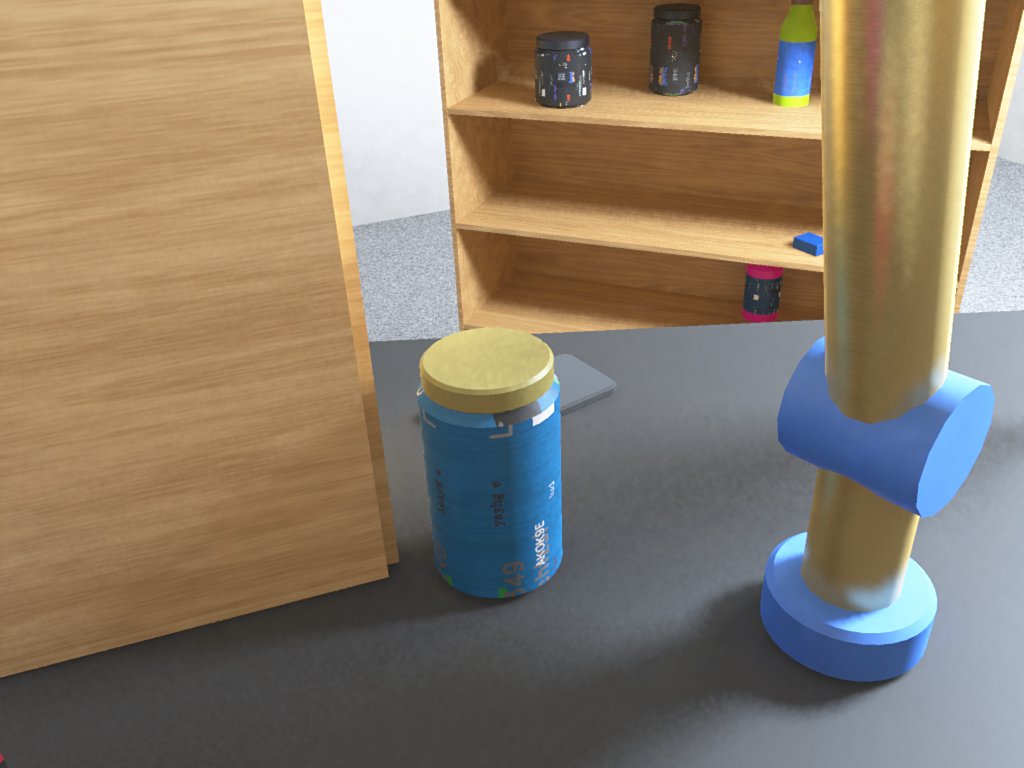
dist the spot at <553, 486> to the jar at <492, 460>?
0.051 meters

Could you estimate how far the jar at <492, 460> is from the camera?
0.470 meters

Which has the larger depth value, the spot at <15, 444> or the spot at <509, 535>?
the spot at <509, 535>

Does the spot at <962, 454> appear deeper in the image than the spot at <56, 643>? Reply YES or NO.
NO

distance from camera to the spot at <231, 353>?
0.442 meters

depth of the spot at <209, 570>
0.500 meters

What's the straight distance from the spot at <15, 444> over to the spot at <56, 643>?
0.130 meters

